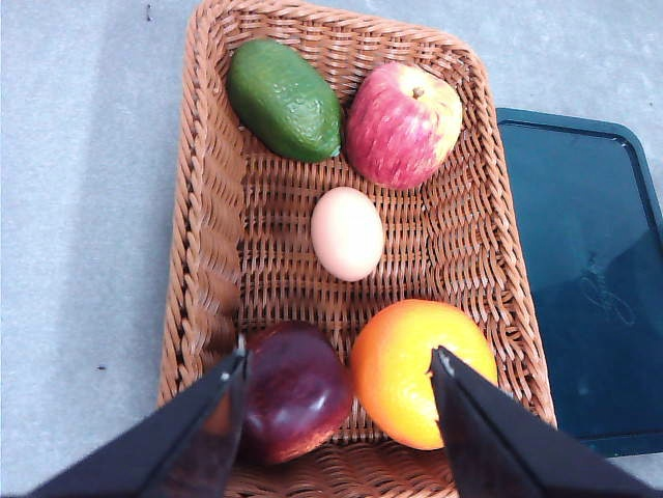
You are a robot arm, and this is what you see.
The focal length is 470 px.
> Compute the depth of the green avocado @ column 285, row 98 in camera coordinates.
280 millimetres
> Next, the distance between pixel column 399, row 481 and pixel column 598, row 327.
215 millimetres
> How far away from the viewer does the pale pinkish-brown egg @ column 347, row 232 sit?
275 millimetres
> Looking at this photo, what's the depth of the red-yellow apple @ column 401, row 121?
274 millimetres
> distance camera pixel column 598, row 327
356 millimetres
> Please report the distance between the lens and the basket @ column 213, row 228.
255 millimetres
> depth of the dark purple fruit @ column 295, row 392
214 millimetres
> Distance of pixel column 74, row 195 from the lens?
288 millimetres
